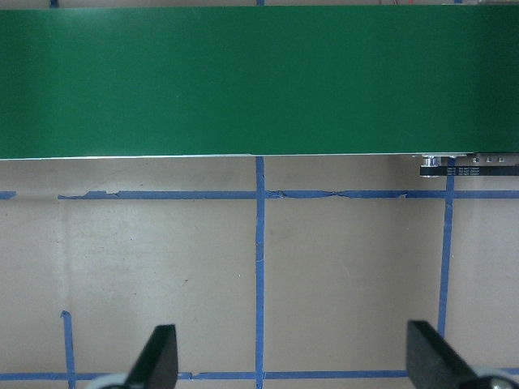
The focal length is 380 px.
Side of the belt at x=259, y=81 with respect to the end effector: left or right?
left
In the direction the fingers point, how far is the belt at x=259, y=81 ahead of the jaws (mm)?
241
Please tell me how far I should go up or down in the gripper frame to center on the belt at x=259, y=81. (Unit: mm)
up by 147
